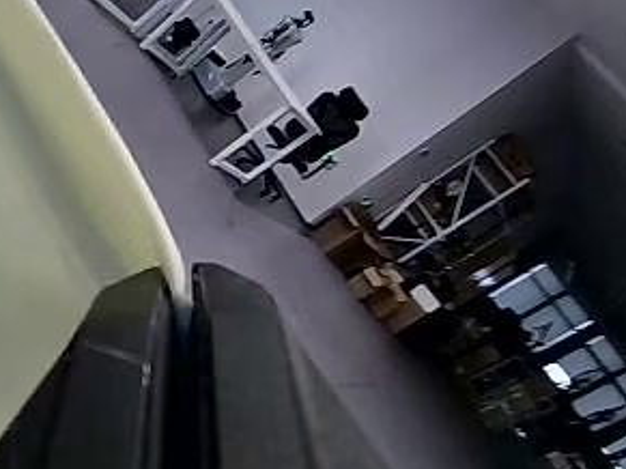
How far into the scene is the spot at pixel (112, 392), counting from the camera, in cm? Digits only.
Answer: 6.4
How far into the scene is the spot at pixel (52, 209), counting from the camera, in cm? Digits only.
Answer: 9.8
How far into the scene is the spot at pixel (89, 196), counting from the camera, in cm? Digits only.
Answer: 9.3
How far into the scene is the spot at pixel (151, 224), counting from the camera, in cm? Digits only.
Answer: 8.6
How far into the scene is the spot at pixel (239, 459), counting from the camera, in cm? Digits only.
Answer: 6.1
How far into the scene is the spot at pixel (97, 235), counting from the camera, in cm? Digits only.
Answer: 9.3
